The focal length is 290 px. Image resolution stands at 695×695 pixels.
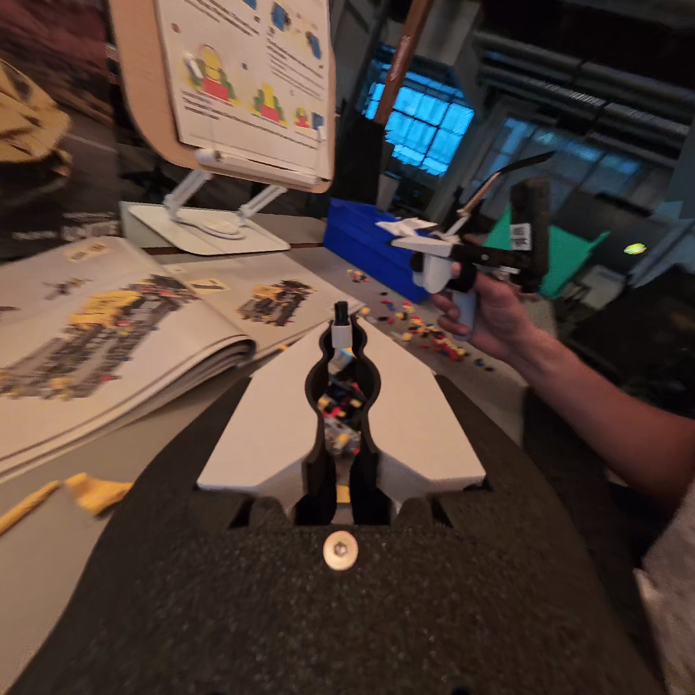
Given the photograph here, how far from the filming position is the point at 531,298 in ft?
3.846

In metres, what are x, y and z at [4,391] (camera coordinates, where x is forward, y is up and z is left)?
(0.185, -0.028, 0.218)

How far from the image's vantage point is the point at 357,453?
0.802 ft

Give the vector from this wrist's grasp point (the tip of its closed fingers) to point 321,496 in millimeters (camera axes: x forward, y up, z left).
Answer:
(52, -119, 18)

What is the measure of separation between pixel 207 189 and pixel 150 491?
3.362 meters

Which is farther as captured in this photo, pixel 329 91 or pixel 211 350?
pixel 329 91

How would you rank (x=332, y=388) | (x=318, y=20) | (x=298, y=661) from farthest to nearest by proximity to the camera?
(x=318, y=20), (x=332, y=388), (x=298, y=661)

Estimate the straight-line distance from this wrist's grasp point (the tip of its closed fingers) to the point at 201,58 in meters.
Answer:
0.388

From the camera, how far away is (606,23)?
351.2 centimetres

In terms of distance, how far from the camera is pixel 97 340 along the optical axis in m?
0.226

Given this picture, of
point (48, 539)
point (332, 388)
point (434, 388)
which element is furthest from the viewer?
point (332, 388)

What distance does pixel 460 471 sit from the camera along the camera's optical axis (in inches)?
2.62

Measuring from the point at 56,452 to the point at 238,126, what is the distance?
0.401 m

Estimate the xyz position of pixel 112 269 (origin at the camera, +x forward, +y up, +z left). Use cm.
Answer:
(27.0, 7.3, 21.8)

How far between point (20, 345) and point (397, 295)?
0.534 meters

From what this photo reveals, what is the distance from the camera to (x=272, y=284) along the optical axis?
1.427 ft

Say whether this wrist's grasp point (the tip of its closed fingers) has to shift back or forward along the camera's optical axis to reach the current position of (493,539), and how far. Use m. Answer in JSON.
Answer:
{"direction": "back", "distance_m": 0.098}

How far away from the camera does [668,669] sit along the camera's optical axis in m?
0.205

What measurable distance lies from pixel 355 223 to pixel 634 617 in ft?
2.083

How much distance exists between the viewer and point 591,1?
2.465 metres

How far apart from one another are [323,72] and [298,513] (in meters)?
0.627

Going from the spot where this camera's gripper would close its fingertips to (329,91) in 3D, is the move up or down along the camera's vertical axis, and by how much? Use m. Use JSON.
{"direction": "up", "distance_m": 0.425}

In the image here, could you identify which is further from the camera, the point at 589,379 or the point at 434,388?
the point at 589,379

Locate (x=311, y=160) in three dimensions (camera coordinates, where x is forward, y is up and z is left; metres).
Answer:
(0.497, 0.319, 0.061)

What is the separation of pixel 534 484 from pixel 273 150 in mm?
506

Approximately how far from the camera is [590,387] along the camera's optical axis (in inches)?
13.77

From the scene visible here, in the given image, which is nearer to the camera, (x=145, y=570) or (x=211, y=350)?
(x=145, y=570)
